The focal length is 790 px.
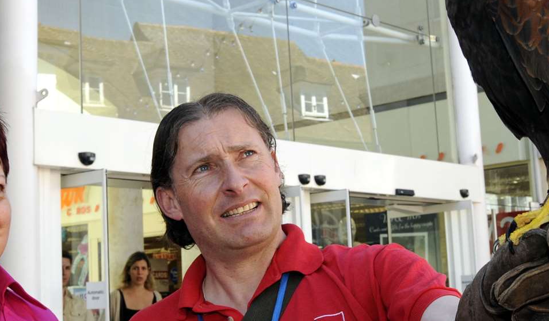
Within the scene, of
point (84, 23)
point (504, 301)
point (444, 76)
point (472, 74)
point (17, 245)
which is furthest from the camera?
point (444, 76)

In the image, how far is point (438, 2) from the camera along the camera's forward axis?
10.5 meters

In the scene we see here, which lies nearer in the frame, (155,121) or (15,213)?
(15,213)

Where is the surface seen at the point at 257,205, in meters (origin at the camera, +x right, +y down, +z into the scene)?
(-0.04, 0.11, 1.95)

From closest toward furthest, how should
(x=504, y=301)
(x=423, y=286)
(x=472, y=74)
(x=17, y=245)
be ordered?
(x=504, y=301) → (x=423, y=286) → (x=472, y=74) → (x=17, y=245)

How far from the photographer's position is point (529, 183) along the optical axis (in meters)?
11.3

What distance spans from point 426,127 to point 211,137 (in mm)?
8123

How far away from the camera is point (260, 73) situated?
818 cm

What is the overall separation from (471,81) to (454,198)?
1.44 m

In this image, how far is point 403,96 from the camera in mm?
9787

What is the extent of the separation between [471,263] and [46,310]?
25.2 feet

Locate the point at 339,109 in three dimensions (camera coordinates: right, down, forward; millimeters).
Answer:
(716, -566, 8908)

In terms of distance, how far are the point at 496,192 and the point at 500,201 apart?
32.9 inches

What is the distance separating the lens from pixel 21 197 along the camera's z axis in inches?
224

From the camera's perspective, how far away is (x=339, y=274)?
1898mm

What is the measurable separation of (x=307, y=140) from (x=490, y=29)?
5.88 metres

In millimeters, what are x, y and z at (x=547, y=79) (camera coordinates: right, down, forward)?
(816, -243, 2432)

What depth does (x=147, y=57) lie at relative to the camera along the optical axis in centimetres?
717

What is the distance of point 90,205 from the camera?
6179mm

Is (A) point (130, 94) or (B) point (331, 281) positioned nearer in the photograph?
(B) point (331, 281)

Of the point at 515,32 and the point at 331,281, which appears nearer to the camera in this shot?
the point at 331,281

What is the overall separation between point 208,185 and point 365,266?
1.40ft

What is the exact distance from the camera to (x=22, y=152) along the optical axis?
5728 mm
